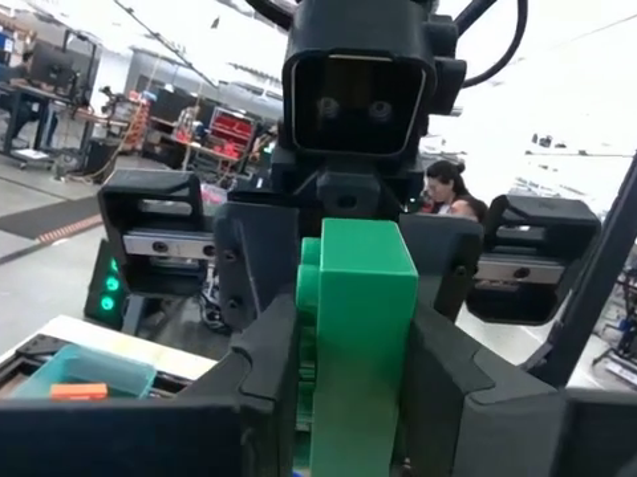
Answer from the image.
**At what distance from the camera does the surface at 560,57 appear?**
4.7 m

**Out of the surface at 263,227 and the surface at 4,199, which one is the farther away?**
the surface at 4,199

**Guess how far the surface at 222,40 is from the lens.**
5.3 m

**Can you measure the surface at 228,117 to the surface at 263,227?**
5.3 m

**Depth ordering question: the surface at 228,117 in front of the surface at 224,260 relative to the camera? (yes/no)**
no

